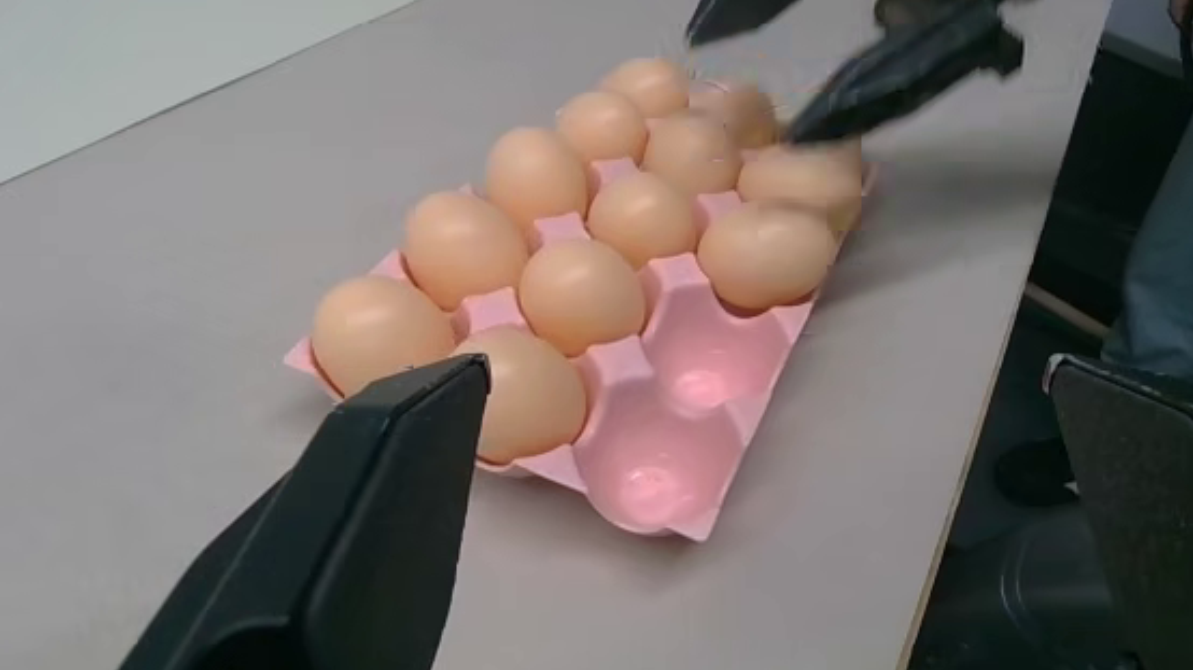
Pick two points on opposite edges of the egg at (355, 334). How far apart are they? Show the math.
Physical span ≈ 3.7 cm
Edge pixels: (312, 352), (434, 304)
Span in pixels = √((434 - 312)² + (352 - 304)²) = 131 px
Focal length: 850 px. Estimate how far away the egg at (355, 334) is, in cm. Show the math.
Depth = focal length × physical span / span in pixels = 850 × 3.7 / 131 = 24.0 cm
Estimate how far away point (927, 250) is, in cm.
36.6
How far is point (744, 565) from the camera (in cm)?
24.2
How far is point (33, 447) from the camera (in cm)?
23.8
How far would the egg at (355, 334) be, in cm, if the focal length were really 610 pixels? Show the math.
Depth = focal length × physical span / span in pixels = 610 × 3.7 / 131 = 17.2 cm
